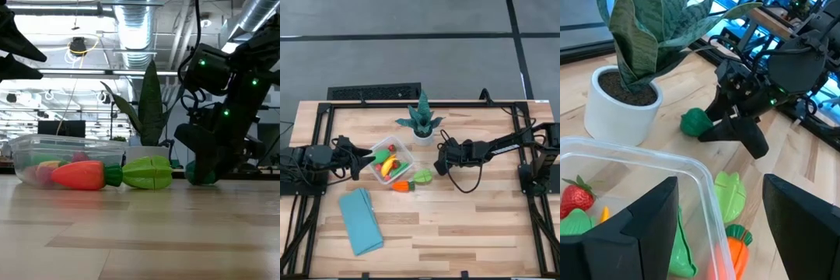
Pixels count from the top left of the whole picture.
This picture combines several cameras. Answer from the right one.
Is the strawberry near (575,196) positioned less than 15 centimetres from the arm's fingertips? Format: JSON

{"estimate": false}

